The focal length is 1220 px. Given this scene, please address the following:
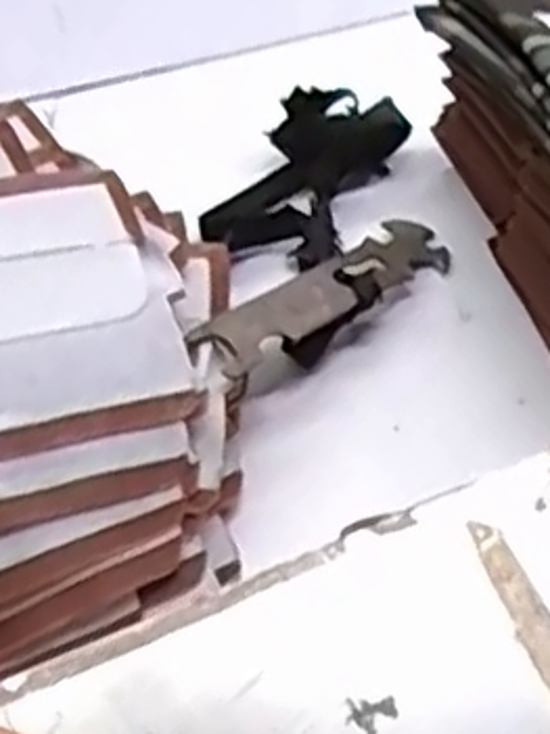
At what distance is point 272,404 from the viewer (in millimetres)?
526

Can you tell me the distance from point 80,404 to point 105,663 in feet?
0.522

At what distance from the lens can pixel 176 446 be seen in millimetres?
474

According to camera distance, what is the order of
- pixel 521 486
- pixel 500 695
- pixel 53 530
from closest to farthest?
pixel 500 695 → pixel 521 486 → pixel 53 530

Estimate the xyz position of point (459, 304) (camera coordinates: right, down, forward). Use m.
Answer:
(0.083, -0.028, 0.547)

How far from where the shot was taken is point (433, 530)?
33.8 centimetres

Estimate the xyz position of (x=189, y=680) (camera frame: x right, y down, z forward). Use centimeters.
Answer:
(-2.1, 7.9, 32.1)

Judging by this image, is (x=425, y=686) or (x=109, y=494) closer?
(x=425, y=686)

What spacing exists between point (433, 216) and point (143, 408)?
0.187 meters

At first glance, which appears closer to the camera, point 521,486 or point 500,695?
point 500,695

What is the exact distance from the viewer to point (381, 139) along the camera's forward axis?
0.601 meters

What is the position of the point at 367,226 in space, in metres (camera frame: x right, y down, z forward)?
(0.043, -0.066, 0.567)

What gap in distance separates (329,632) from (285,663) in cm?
1.4

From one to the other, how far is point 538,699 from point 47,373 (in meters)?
0.235

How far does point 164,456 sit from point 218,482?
0.025 m

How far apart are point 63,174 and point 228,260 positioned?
8.1 cm

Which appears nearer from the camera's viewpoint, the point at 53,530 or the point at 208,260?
the point at 53,530

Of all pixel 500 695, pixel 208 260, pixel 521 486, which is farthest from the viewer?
pixel 208 260

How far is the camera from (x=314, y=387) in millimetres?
530

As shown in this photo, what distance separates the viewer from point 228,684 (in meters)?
0.320

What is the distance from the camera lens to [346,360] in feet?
1.757

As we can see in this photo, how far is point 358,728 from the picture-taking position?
0.309 meters

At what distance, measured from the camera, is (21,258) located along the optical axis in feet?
1.648
